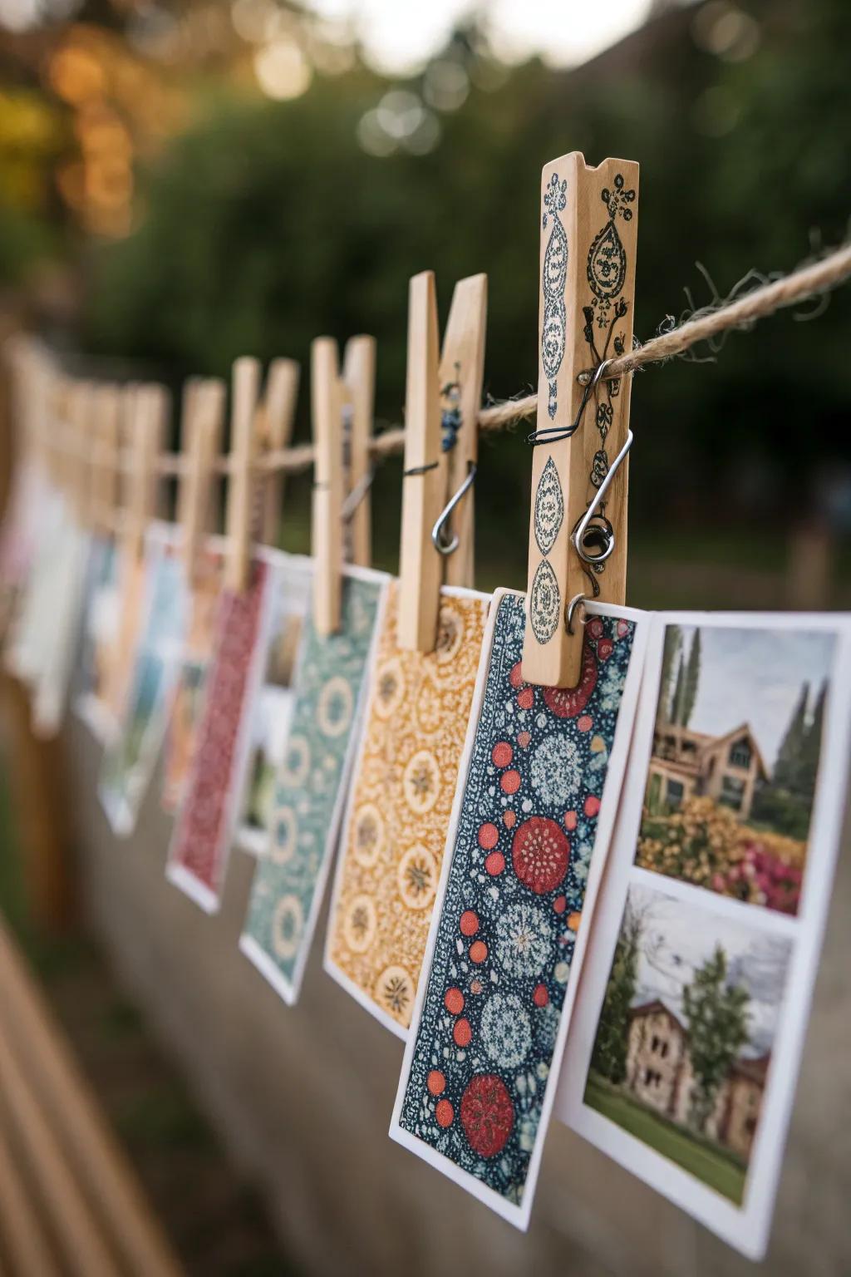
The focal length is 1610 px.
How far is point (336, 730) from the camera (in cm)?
32.3
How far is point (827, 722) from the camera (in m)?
0.222
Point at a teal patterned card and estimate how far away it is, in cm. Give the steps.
Location: (312, 786)
Edges: (271, 982), (359, 569)
Apparent span = sqrt((359 - 271)^2 + (982 - 569)^2) = 422 px
Physical span ≈ 8.5 cm
Distance = focal length * physical span / apparent span = 1610 * 8.5 / 422 = 32.4 cm
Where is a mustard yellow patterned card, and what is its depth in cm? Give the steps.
Location: (402, 807)
Edges: (367, 1007), (445, 589)
Apparent span = sqrt((445 - 367)^2 + (1007 - 589)^2) = 425 px
Physical span ≈ 7.7 cm
Distance = focal length * physical span / apparent span = 1610 * 7.7 / 425 = 29.2 cm
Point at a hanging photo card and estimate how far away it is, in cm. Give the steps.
Location: (518, 907)
Edges: (462, 1183), (590, 605)
Apparent span = sqrt((590 - 462)^2 + (1183 - 605)^2) = 592 px
Physical span ≈ 9.5 cm
Distance = focal length * physical span / apparent span = 1610 * 9.5 / 592 = 25.8 cm
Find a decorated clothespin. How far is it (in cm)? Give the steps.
Location: (579, 407)
Edges: (564, 683), (583, 159)
Apparent span = sqrt((583 - 564)^2 + (683 - 159)^2) = 524 px
Physical span ≈ 8.1 cm
Distance = focal length * physical span / apparent span = 1610 * 8.1 / 524 = 24.9 cm
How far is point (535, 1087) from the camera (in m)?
0.254
